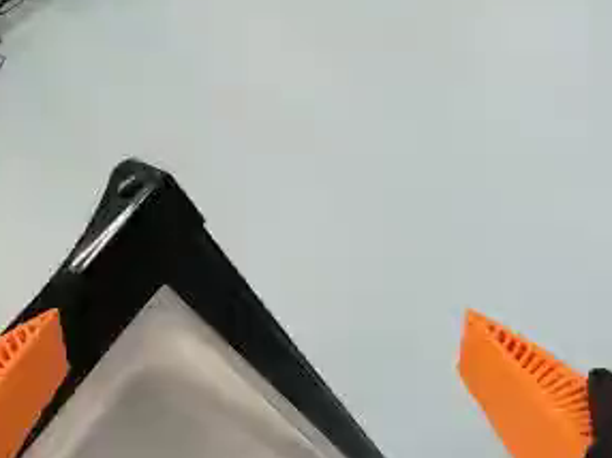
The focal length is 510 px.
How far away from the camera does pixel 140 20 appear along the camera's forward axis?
2242 millimetres

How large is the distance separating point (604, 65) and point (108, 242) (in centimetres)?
140.9

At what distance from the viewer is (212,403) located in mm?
234

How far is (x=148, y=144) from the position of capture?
1653 mm

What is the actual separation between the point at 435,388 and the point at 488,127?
25.99 inches

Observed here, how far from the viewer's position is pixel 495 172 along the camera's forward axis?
1177 millimetres

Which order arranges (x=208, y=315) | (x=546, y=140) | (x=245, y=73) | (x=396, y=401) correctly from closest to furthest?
(x=208, y=315)
(x=396, y=401)
(x=546, y=140)
(x=245, y=73)

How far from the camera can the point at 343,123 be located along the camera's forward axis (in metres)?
1.426

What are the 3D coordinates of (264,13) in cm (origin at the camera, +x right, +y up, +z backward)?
(-16.2, 82.7, -192.0)

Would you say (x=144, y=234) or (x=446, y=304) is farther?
(x=446, y=304)

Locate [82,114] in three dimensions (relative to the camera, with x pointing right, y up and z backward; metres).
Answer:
(-0.874, 0.449, -1.919)

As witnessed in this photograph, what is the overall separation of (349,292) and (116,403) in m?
0.907

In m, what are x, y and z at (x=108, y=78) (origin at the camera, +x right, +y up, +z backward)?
(-0.816, 0.624, -2.027)

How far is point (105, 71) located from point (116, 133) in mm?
479

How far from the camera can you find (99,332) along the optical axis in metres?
0.200

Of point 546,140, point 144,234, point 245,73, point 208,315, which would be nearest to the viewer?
point 144,234

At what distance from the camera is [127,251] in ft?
0.657

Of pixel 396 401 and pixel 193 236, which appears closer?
pixel 193 236

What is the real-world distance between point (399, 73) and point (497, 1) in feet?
1.275

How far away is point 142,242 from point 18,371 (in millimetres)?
72

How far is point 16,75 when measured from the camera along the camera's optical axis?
7.688 ft

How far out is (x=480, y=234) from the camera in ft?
3.593
